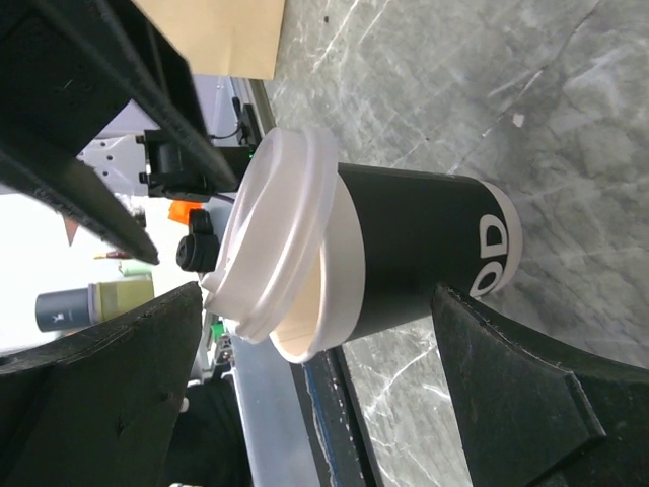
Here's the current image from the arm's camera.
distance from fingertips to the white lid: 0.035 m
